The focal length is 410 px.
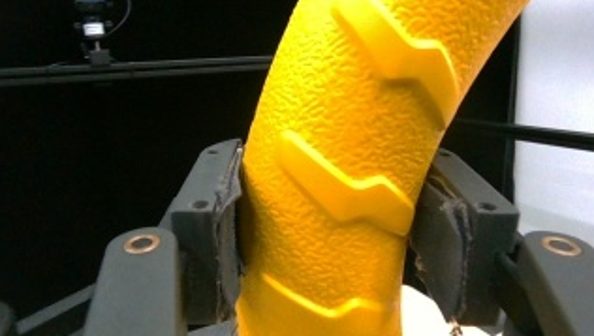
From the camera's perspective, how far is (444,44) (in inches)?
2.76

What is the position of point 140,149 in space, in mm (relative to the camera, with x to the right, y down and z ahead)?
(-431, -52, 1113)

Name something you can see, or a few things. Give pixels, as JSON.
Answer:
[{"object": "thick pebbled yellow ring", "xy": [363, 151]}]

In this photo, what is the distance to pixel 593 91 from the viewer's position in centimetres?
134.0

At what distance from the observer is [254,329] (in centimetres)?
9.4

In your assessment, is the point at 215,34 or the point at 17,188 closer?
the point at 17,188

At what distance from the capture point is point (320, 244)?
0.081m

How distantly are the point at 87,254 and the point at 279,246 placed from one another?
3.899 ft

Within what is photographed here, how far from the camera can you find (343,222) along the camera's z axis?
0.079 m

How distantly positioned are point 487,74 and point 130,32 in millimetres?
1133

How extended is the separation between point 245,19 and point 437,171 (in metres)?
1.197

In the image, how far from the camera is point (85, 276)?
111.6cm

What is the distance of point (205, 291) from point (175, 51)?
1.130m

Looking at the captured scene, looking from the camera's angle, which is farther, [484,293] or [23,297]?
[23,297]

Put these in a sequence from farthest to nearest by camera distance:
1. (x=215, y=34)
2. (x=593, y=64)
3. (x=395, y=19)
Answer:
(x=593, y=64) > (x=215, y=34) > (x=395, y=19)

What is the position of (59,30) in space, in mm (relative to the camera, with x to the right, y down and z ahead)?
(-576, -332, 960)

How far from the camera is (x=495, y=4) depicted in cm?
7.0

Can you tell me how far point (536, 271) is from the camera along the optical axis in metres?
0.064
